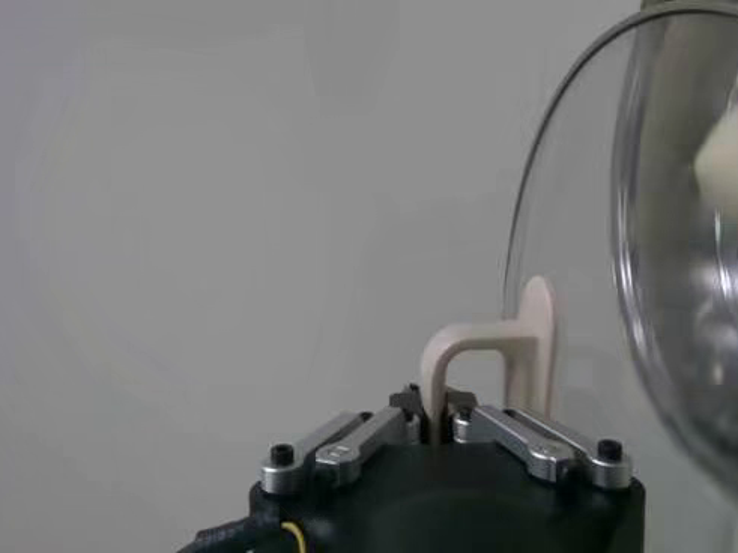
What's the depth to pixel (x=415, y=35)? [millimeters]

499 mm

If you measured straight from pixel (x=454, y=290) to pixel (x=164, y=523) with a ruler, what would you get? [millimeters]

463 mm

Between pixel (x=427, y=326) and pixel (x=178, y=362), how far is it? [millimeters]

295 mm

